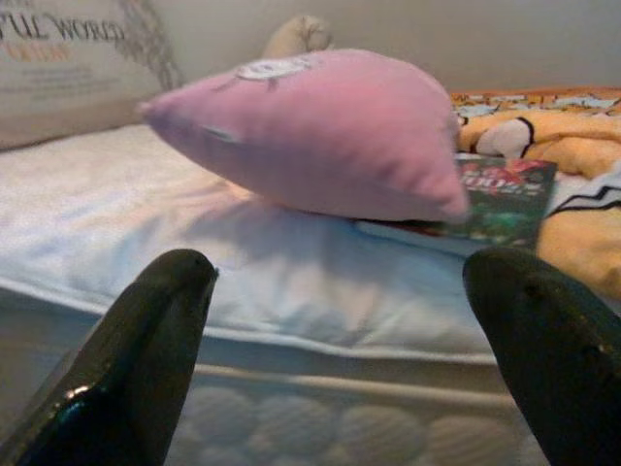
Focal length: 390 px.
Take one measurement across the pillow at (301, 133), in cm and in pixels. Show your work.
Actual size ≈ 24.8 cm
Endpoints: (156, 131), (455, 136)
Apparent size = sqrt((455 - 156)^2 + (136 - 131)^2) = 299 px
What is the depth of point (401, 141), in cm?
26.8
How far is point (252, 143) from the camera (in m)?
0.300
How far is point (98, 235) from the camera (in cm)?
38.9
